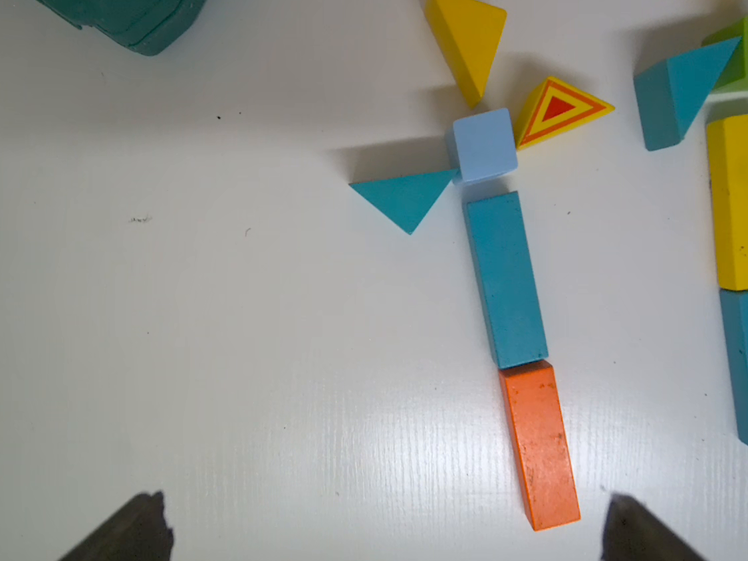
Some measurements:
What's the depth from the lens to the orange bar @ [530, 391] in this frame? about 253 mm
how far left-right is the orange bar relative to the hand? right 82 mm
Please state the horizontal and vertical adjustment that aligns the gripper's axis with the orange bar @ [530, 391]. right 82 mm, down 86 mm
